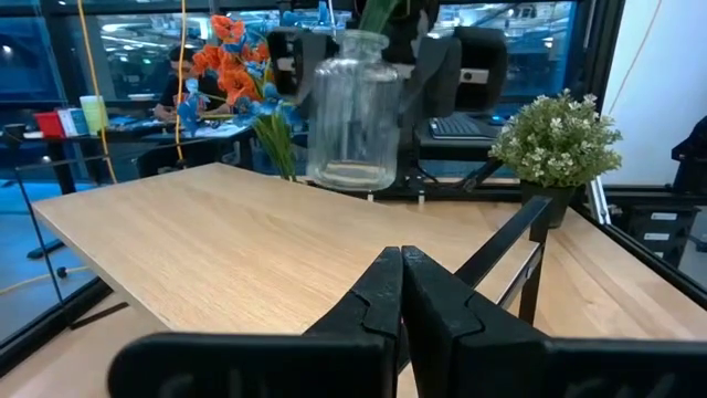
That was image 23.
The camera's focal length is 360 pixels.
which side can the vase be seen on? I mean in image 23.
Right
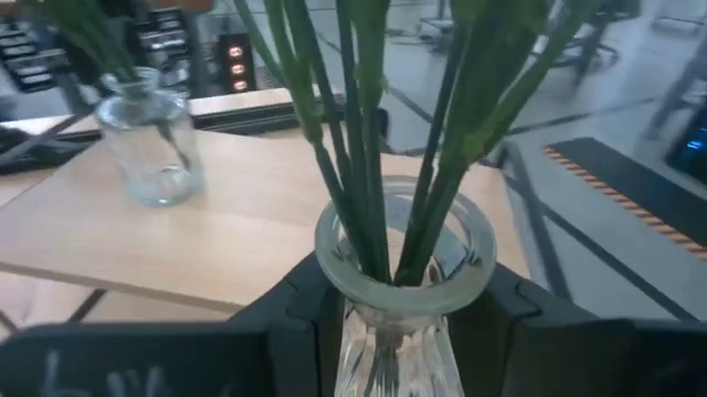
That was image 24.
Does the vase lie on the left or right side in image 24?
Left
